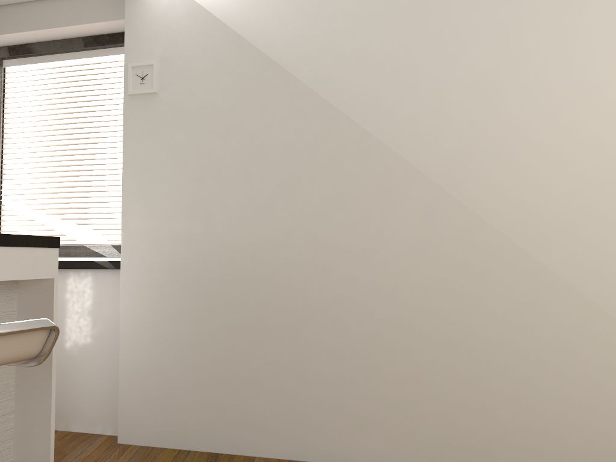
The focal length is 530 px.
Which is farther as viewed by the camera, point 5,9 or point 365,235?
point 5,9

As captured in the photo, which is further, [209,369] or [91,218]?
[91,218]

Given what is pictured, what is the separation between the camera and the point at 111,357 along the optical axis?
3.14 m

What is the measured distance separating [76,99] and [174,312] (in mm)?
10408

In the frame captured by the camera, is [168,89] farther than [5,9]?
No

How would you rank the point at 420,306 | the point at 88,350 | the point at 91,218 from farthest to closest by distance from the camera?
the point at 91,218 → the point at 88,350 → the point at 420,306

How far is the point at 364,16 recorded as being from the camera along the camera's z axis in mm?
2747

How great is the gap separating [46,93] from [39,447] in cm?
228

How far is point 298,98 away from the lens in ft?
9.23

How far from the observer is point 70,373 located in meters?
3.20

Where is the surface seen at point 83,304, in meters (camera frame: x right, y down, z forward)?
(-1.35, 0.44, 3.21)

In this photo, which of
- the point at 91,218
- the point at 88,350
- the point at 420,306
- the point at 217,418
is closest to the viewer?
the point at 420,306

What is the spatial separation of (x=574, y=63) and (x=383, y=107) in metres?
0.90

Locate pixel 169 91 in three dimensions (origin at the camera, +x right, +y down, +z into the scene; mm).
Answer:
(-781, -785, 3006)

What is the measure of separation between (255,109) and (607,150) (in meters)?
1.73

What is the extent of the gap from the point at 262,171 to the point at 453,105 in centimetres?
102

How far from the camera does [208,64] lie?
2955mm

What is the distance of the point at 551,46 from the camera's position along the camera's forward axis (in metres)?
2.51

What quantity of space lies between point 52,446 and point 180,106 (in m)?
1.83

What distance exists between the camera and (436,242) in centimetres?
260

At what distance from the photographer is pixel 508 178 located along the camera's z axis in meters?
2.53

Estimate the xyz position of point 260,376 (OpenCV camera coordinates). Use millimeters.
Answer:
(-247, 763, 2789)

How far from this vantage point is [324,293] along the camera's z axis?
107 inches
